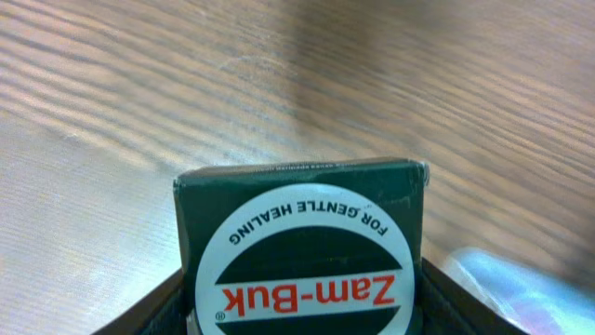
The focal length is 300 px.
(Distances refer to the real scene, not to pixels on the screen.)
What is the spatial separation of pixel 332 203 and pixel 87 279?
0.761 feet

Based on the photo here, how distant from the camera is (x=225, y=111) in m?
0.195

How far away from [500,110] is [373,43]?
95 millimetres

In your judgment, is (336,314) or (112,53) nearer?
(336,314)

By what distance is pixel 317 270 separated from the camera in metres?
0.075

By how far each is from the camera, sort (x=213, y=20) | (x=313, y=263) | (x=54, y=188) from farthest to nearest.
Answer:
1. (x=54, y=188)
2. (x=213, y=20)
3. (x=313, y=263)

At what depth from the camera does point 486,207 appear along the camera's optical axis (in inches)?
8.24

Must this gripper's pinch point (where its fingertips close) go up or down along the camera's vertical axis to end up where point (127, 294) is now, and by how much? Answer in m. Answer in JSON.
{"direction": "down", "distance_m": 0.060}

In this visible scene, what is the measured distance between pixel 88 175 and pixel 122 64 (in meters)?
0.079

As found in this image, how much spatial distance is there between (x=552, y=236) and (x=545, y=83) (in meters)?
0.109

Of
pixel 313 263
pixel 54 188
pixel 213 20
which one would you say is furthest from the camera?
pixel 54 188

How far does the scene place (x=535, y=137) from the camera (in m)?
0.199

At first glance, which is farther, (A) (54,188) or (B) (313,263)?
(A) (54,188)

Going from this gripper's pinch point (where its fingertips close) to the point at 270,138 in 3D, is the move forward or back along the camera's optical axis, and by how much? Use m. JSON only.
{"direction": "forward", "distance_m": 0.104}

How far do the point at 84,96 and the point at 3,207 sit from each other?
0.331ft

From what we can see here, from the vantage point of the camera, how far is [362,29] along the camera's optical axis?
0.185 metres

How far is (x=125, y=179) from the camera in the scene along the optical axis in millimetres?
205

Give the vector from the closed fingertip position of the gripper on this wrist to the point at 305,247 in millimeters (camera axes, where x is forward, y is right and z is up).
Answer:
(-21, 2, 14)

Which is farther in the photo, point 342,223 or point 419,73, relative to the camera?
point 419,73

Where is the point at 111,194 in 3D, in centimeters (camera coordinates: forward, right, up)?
(20.7, -13.0, -1.8)

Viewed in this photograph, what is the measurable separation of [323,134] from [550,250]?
0.187 metres

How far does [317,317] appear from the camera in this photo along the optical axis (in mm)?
76

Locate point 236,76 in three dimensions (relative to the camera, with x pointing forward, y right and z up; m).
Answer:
(0.191, -0.040, 0.058)

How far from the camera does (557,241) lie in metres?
0.215

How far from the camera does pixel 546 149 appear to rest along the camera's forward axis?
0.201 meters

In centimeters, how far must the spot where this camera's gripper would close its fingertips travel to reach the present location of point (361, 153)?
12.2

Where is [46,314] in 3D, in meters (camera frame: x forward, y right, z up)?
(0.226, -0.192, -0.110)
